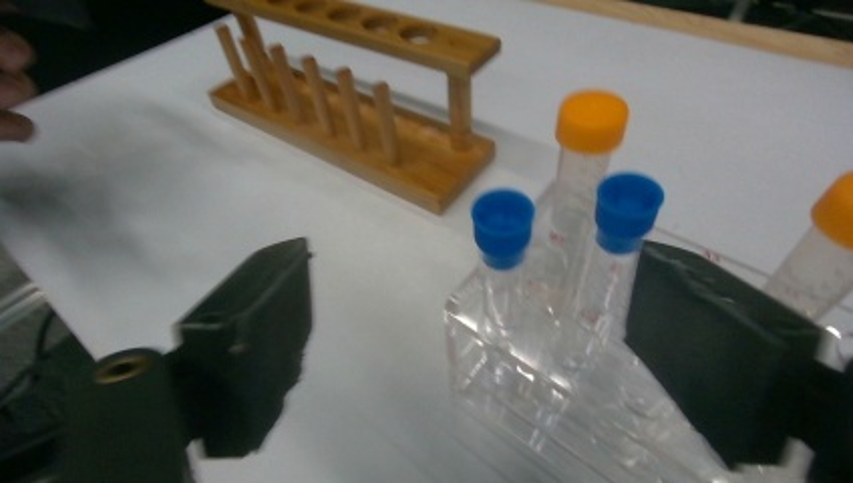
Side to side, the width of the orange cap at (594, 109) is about 1.9 cm.
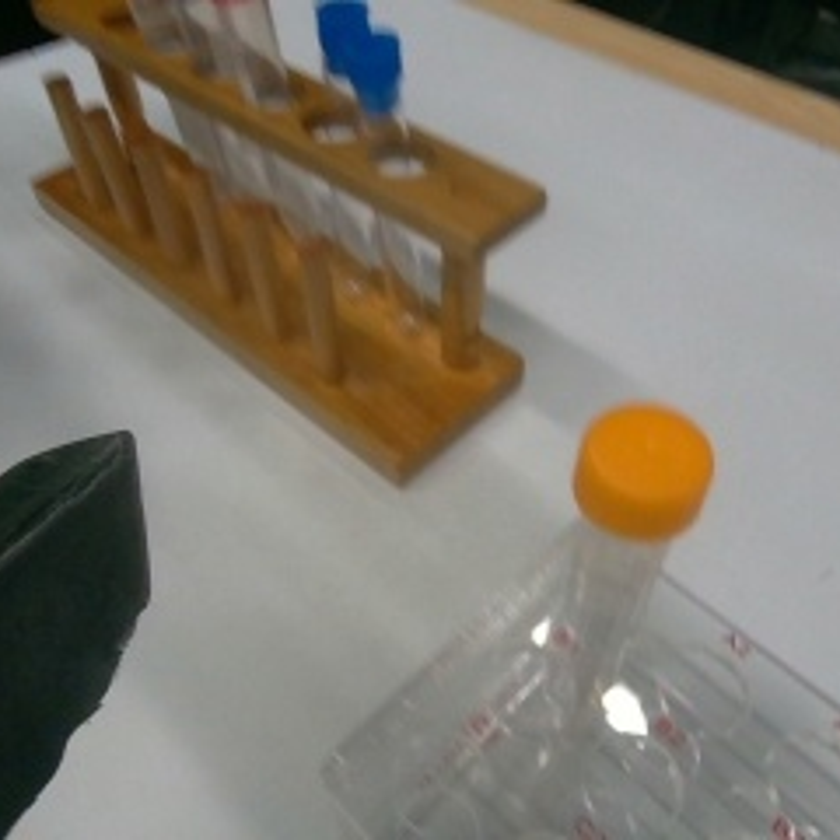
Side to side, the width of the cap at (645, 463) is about 1.9 cm.
